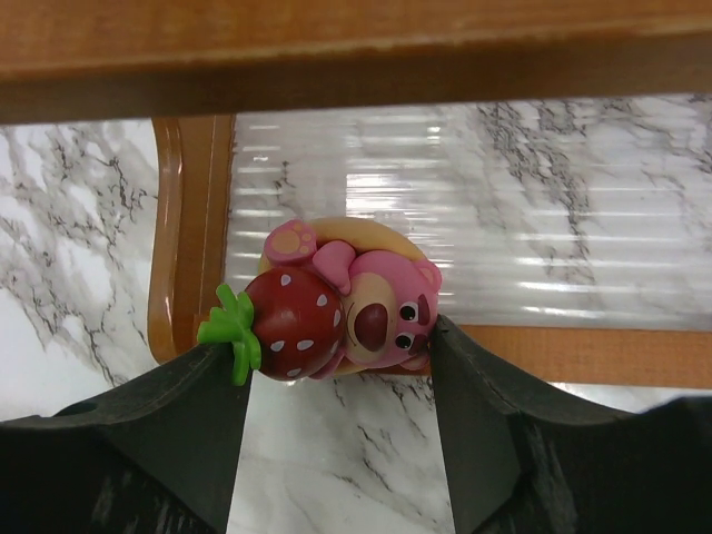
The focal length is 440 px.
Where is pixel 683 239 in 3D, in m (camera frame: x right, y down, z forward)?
(0.133, -0.012, 0.177)

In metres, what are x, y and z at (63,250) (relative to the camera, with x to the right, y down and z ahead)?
(-0.150, -0.009, 0.220)

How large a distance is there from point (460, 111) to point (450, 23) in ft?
0.572

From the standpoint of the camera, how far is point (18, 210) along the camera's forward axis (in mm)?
227

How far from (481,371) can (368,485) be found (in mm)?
115

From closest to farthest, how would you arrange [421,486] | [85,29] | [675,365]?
[85,29] < [675,365] < [421,486]

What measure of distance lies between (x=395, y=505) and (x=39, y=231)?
220 mm

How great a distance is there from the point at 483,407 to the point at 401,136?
14.5 cm

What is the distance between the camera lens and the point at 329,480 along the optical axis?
18.6cm

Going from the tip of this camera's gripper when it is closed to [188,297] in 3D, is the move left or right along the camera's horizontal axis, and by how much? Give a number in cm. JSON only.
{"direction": "left", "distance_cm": 6.2}

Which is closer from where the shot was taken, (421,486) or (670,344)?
(670,344)

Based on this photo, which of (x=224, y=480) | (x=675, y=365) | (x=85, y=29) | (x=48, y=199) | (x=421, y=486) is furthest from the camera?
(x=48, y=199)

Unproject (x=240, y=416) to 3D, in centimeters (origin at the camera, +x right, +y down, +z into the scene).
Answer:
(-3.5, 4.3, 12.8)

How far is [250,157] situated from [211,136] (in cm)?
2.3

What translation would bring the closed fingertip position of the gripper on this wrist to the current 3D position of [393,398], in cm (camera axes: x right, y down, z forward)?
(2.1, 3.6, 3.8)

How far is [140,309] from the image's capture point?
20.9 centimetres

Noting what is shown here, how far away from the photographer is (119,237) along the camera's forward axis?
0.216 meters

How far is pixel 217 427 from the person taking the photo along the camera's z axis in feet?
0.352

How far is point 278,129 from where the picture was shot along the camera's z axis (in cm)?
20.9

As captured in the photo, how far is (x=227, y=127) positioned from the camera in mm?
205

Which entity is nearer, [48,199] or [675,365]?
[675,365]

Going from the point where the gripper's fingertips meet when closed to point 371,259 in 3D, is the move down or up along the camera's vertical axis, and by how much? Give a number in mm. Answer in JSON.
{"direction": "up", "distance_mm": 22}

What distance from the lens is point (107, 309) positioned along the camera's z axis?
212 millimetres

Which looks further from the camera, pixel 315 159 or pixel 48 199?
pixel 48 199

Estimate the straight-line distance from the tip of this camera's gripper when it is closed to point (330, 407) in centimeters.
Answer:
5.8

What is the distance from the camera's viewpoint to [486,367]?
96 mm

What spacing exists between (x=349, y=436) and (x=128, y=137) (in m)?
0.184
